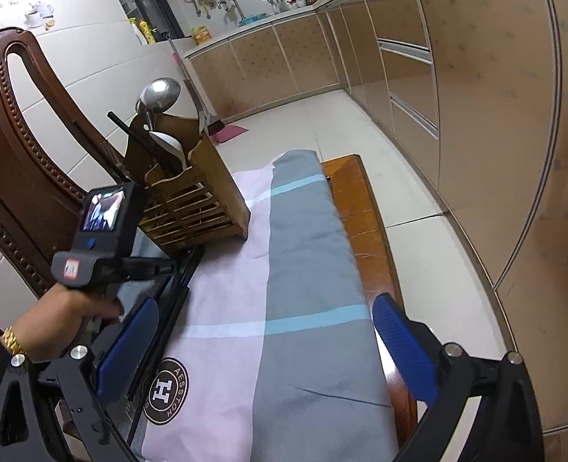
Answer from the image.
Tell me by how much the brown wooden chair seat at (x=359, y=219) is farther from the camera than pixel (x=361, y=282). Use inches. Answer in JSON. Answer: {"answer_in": 2.7}
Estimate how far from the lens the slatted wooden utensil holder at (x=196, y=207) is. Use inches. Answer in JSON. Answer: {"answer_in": 11.7}
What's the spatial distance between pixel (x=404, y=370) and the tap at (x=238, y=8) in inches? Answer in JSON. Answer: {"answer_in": 107.8}
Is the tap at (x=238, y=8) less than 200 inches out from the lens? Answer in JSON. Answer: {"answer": true}
